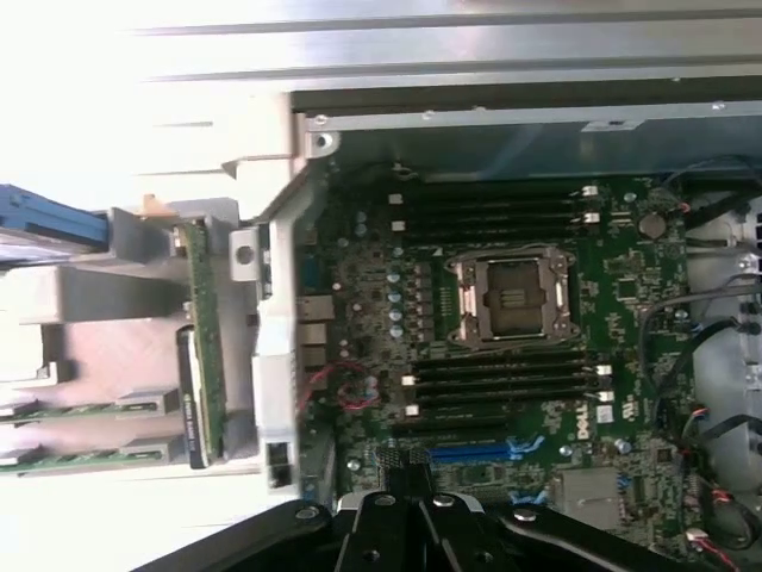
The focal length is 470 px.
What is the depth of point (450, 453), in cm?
35.5
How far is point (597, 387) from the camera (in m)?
0.356
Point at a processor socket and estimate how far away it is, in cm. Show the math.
Pixel: (514, 291)
Endpoints: (460, 302), (567, 293)
Size in the image = sqrt((567 - 460)^2 + (302 - 293)^2) = 107 px
Physical size: about 8.3 cm
Distance = focal length * physical size / size in the image = 470 * 8.3 / 107 = 36.5 cm
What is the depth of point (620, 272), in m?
0.367
